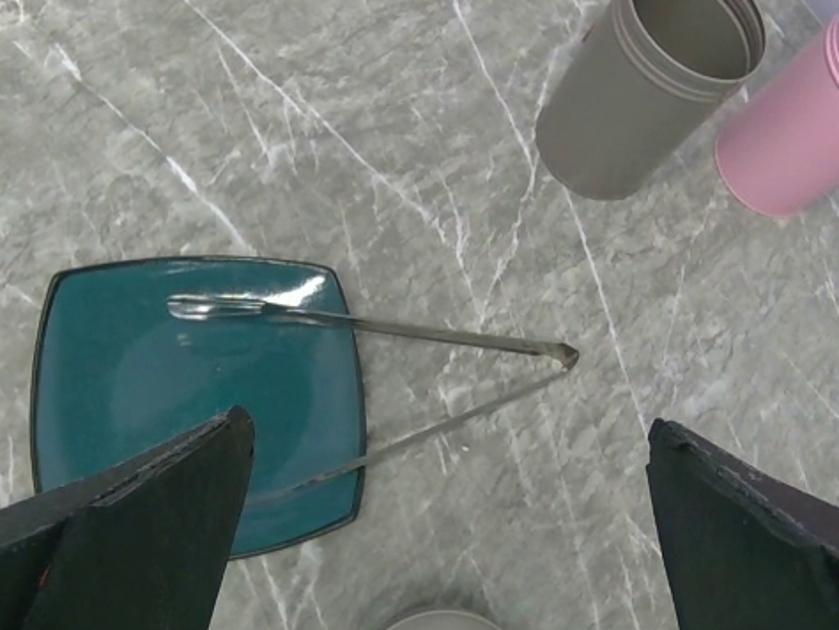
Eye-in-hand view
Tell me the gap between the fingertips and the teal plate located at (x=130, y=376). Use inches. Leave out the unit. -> 13
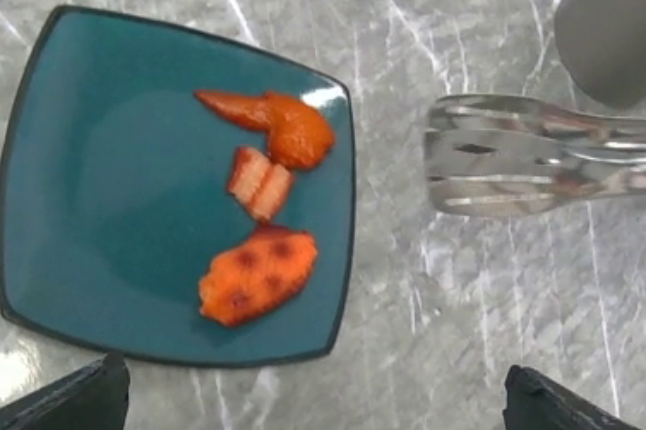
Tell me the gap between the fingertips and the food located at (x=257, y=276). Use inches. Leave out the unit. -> 8
